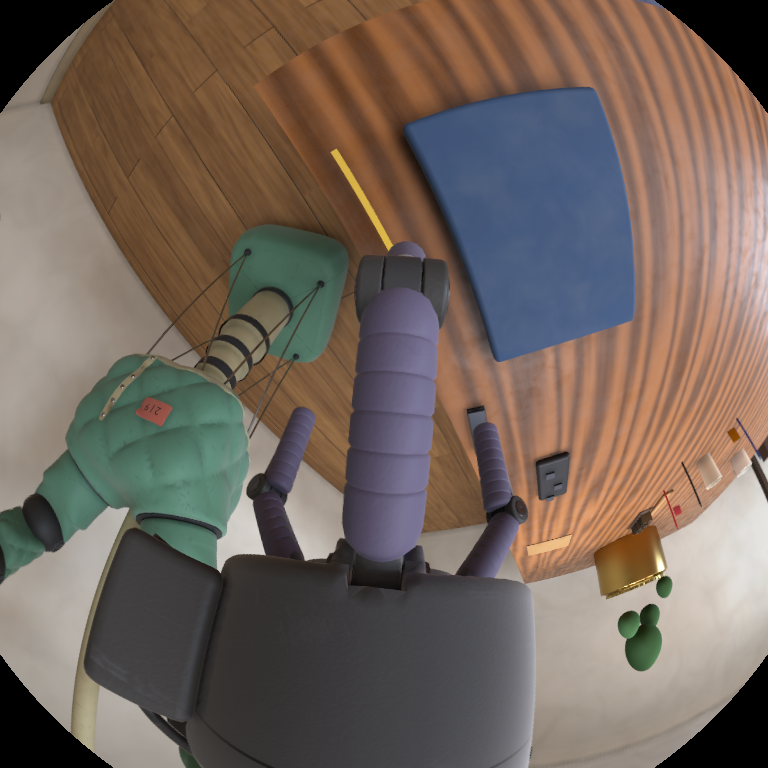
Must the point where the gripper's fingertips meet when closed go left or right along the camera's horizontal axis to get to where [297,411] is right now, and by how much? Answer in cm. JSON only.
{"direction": "left", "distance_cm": 5.3}

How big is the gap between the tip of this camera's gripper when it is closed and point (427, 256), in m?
0.22

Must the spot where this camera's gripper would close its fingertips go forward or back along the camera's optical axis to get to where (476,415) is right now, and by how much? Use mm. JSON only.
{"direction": "forward", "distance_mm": 302}

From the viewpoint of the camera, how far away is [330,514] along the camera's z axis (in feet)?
6.79

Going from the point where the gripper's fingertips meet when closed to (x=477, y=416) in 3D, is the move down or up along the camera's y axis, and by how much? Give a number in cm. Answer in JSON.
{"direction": "down", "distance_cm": 5.4}

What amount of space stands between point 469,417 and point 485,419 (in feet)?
0.09

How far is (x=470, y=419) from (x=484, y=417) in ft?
0.08

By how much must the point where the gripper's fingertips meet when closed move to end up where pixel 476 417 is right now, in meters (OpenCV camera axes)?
(0.143, 0.055, 0.305)

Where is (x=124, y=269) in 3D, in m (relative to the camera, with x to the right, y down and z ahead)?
(-1.427, -0.630, 0.997)

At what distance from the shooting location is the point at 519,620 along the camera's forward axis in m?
0.03

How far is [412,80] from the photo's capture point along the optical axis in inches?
6.37

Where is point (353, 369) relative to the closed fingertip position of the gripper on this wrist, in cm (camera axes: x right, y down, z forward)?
(-15.7, -7.0, 126.1)

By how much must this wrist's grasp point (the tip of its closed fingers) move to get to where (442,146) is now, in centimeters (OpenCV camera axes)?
(4.7, -21.5, 5.8)

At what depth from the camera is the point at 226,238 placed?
97.6 cm

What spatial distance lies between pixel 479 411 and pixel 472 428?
0.135ft

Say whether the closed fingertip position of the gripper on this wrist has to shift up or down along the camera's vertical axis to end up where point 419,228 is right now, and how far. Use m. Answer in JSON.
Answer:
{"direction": "up", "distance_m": 0.167}

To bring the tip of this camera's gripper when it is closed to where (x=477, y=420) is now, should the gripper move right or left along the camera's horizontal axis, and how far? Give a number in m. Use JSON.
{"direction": "right", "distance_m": 0.146}

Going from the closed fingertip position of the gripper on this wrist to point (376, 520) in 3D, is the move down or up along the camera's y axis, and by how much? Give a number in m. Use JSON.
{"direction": "down", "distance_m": 0.021}

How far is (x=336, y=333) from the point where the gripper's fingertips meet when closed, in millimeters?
1175

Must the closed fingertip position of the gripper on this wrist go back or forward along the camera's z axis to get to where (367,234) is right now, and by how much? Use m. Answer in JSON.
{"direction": "forward", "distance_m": 0.151}
